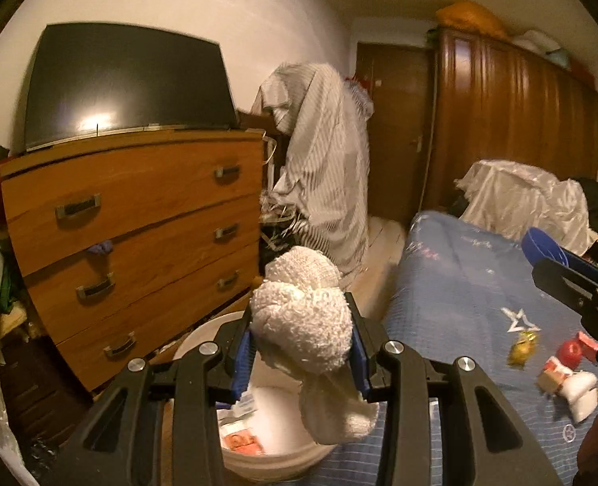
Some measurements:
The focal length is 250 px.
pixel (490,351) camera range: 327 millimetres
distance from camera to pixel (508,214): 1180 millimetres
front-most of pixel (277,130), pixel (291,270): pixel (291,270)
